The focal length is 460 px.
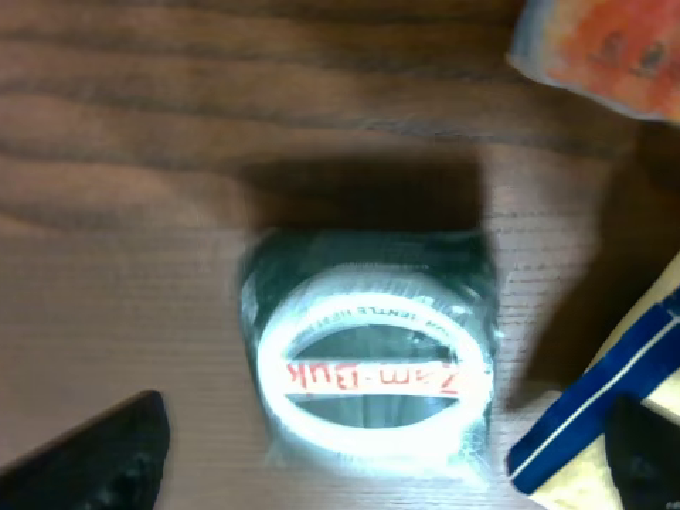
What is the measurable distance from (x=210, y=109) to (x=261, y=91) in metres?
0.01

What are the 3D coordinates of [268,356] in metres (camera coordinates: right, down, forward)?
(-0.017, 0.025, 0.116)

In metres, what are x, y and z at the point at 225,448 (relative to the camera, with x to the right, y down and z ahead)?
(-0.040, 0.069, 0.168)

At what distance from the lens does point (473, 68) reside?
0.11 m

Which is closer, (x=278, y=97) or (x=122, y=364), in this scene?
(x=278, y=97)

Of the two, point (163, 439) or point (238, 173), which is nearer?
point (163, 439)

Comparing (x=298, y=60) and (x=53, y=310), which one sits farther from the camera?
(x=53, y=310)

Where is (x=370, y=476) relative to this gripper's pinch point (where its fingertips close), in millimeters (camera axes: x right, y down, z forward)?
(4, 47, 72)

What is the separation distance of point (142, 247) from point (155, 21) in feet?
0.20

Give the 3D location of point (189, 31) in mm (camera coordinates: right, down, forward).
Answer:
(-35, -52, 110)

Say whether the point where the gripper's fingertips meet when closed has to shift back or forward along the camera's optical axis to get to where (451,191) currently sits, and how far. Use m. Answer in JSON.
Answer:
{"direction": "forward", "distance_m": 0.024}

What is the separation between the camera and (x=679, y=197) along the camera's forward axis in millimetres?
113

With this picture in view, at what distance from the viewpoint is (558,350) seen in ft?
0.45

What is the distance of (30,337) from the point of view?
6.08 inches

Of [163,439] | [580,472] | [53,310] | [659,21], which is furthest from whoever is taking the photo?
[53,310]

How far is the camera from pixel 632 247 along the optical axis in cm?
12.0

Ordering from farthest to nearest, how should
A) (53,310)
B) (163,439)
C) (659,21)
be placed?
(53,310) → (163,439) → (659,21)

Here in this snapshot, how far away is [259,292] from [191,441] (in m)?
0.09

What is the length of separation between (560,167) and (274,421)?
0.331ft

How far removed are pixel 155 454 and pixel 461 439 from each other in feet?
0.25

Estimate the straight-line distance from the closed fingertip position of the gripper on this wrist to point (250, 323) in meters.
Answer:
0.04

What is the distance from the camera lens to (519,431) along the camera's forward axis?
0.500 feet

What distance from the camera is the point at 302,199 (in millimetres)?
125

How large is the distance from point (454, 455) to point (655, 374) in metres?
0.06

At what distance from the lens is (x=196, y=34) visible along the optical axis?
0.11 metres

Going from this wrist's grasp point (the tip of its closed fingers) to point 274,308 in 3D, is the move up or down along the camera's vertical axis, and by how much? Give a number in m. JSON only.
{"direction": "up", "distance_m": 0.021}

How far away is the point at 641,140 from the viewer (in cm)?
10.8
